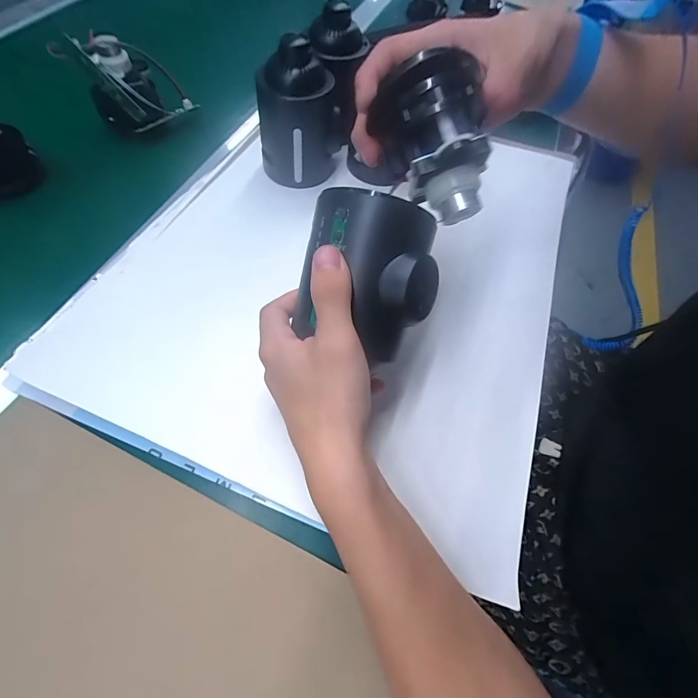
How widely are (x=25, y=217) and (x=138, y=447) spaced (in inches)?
12.75

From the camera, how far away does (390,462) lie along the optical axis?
0.872 ft

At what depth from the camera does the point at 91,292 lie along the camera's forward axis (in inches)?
12.33

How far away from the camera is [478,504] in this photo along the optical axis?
0.846ft

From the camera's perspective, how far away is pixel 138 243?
34.2 cm

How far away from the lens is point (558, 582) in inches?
13.00

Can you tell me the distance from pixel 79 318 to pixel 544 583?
0.473 m

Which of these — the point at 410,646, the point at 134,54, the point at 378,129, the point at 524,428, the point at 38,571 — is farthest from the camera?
the point at 38,571

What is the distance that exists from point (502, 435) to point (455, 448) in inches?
1.55

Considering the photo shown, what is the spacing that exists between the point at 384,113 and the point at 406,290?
0.100 metres

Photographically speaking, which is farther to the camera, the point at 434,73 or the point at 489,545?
the point at 489,545

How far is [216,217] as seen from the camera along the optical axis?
388 mm

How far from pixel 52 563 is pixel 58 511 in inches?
2.49

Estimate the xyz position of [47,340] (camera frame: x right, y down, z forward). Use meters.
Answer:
(-0.238, -0.007, 0.289)

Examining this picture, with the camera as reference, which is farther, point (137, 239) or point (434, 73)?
point (137, 239)

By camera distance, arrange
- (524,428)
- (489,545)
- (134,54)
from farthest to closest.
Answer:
(134,54), (524,428), (489,545)

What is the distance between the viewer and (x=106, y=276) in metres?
0.322

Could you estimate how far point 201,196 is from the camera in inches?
15.48

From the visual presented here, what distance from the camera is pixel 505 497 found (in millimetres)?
261

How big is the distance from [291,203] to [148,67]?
222mm

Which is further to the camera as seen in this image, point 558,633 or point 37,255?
point 37,255

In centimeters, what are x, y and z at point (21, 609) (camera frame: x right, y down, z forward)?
(-38.5, 30.6, 43.1)

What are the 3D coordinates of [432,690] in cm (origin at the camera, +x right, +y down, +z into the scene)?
(3.8, 15.4, 16.5)
